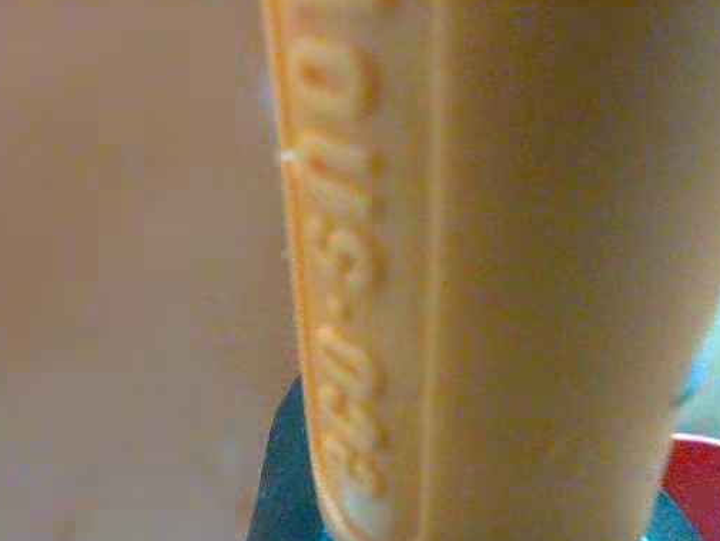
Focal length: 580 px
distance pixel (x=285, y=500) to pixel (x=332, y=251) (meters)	0.035
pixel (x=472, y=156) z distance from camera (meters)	0.048
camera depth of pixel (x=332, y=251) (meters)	0.061
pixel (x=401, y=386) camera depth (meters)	0.062
